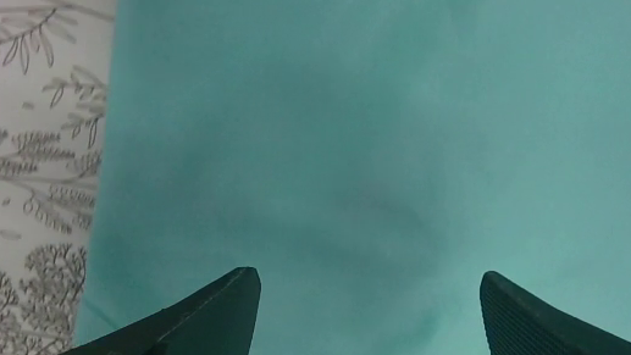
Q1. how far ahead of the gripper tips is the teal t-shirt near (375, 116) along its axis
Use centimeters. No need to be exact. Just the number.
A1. 5

